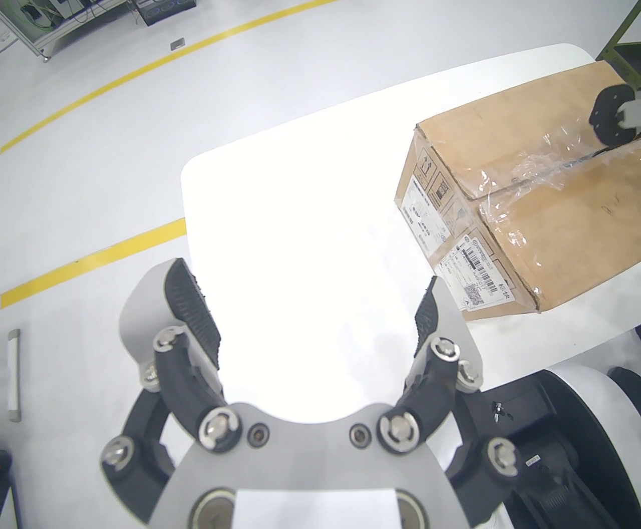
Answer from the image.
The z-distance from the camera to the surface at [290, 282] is 41.7 centimeters.
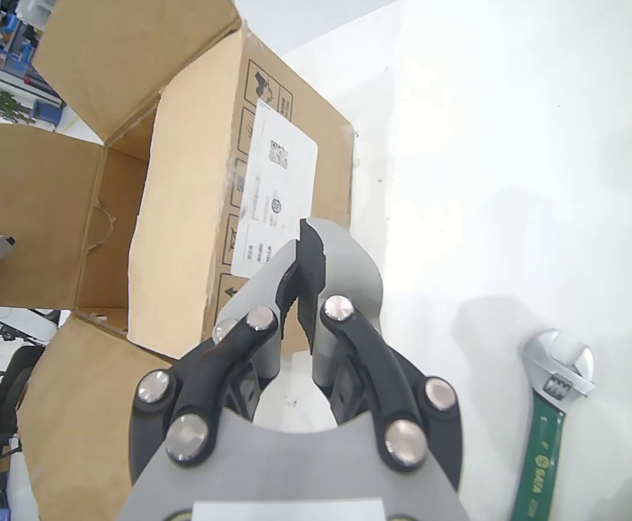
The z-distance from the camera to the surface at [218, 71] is 17.9 centimeters.
